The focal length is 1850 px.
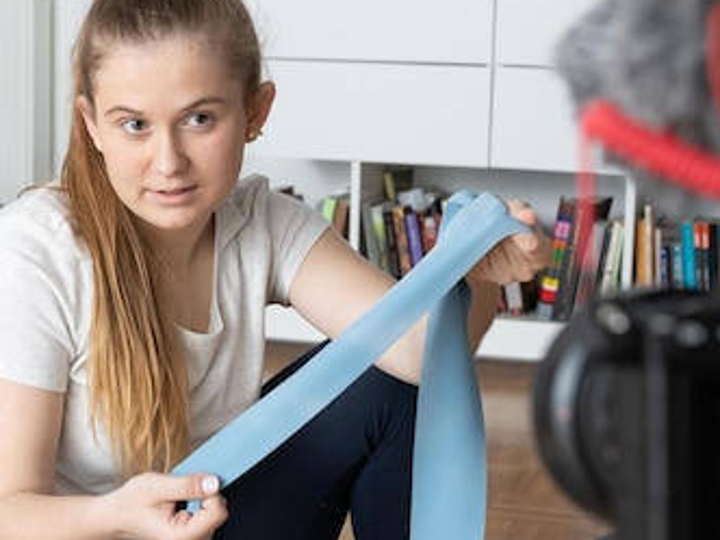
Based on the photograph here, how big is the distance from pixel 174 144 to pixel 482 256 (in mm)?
284

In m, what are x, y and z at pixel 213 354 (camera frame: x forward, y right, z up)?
(1.75, -0.14, -0.08)

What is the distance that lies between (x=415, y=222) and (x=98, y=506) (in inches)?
108

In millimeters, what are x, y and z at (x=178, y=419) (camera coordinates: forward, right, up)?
(1667, -164, -135)

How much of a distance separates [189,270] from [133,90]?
0.26m

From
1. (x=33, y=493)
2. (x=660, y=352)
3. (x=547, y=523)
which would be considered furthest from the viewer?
(x=547, y=523)

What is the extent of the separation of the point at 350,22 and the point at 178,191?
2388 millimetres

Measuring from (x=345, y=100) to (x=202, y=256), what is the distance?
218 cm

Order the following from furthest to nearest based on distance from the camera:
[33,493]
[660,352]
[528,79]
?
[528,79], [33,493], [660,352]

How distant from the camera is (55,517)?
1.38m

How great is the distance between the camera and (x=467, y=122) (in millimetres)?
3871

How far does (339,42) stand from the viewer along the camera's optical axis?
12.8ft

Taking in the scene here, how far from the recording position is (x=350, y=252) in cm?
185

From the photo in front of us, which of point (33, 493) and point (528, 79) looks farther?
point (528, 79)

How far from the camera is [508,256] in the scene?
1.63 meters

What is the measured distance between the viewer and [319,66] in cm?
392

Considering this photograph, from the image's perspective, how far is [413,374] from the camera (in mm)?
1778

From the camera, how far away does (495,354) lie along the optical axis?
13.2ft

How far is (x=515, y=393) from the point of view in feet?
12.3

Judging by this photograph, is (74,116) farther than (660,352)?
Yes

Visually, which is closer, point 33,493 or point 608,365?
point 608,365

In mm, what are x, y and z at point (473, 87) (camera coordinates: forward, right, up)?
(3856, 237, 379)

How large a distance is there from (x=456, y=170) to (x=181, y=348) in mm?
2643
